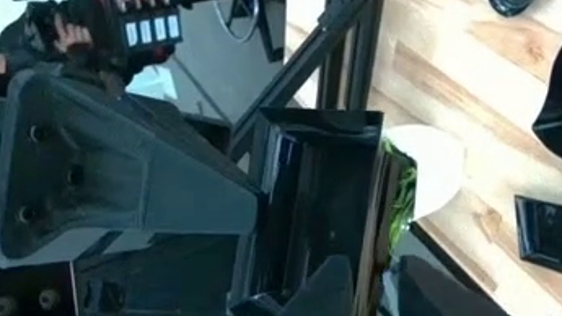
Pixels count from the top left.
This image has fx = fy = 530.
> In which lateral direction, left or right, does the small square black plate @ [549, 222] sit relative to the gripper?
That's right.
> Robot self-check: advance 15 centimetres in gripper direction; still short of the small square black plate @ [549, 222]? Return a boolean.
true
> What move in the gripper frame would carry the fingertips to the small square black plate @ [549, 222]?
The gripper should go 16.4 centimetres right, 11.8 centimetres down and 29.9 centimetres forward.
